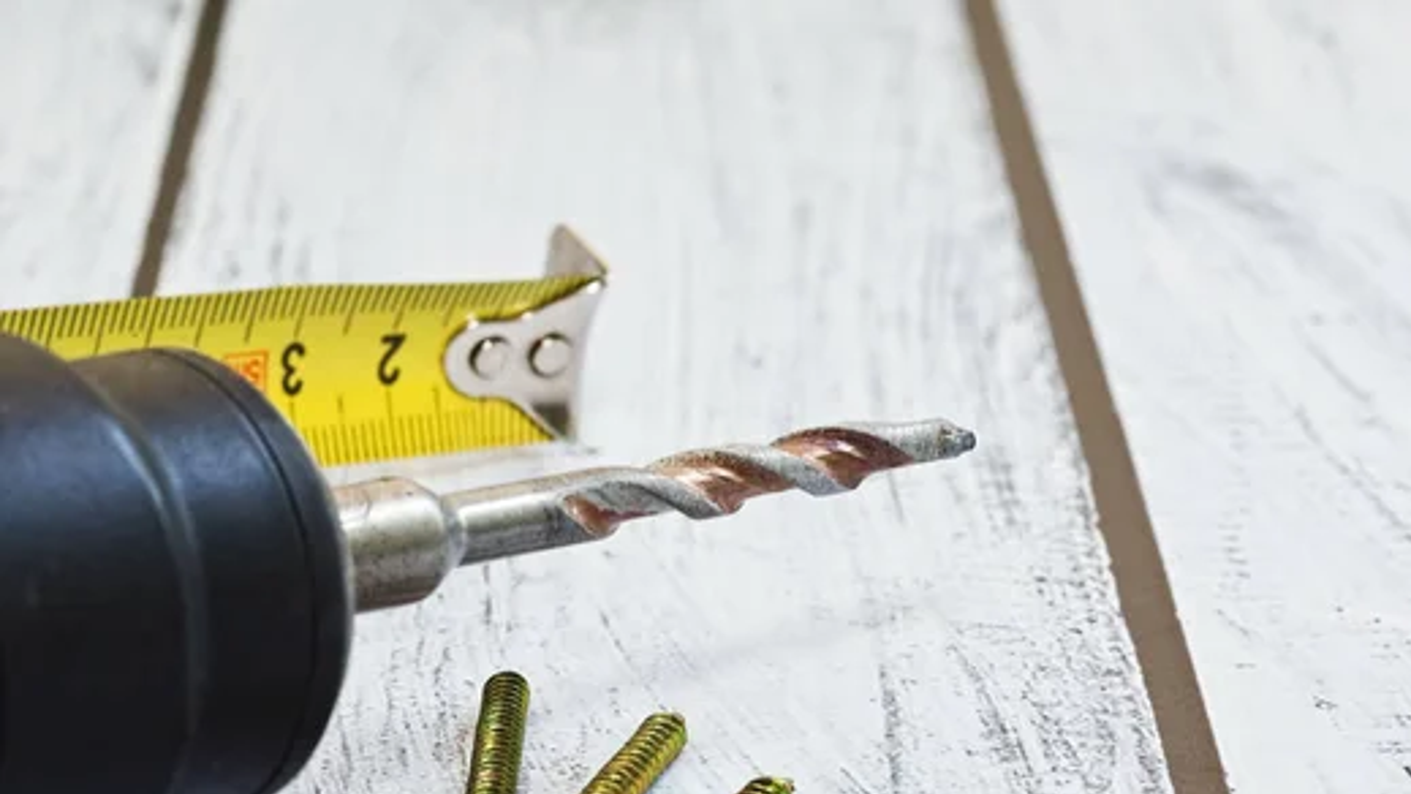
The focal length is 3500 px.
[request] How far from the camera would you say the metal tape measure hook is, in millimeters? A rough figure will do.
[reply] approx. 377 mm
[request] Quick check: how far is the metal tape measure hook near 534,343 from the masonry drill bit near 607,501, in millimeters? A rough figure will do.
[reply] approx. 64 mm
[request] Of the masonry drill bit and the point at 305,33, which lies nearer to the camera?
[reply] the masonry drill bit
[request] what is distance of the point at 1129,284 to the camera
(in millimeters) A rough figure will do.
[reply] approx. 414 mm
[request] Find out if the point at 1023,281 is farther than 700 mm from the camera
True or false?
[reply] false
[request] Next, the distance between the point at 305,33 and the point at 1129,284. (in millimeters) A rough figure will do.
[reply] approx. 121 mm
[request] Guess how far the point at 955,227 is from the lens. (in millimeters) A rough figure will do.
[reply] approx. 426 mm
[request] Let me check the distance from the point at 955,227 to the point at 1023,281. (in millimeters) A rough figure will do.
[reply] approx. 16 mm
